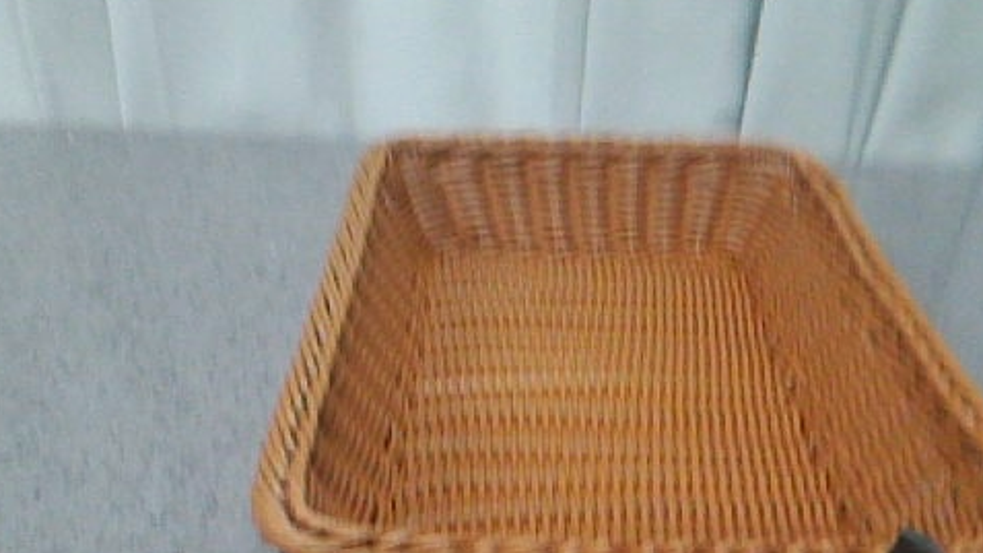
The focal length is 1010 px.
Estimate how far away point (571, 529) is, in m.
0.37
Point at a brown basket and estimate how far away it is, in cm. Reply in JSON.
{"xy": [613, 382], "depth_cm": 45.4}
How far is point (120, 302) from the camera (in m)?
0.51
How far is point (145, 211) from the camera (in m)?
0.59
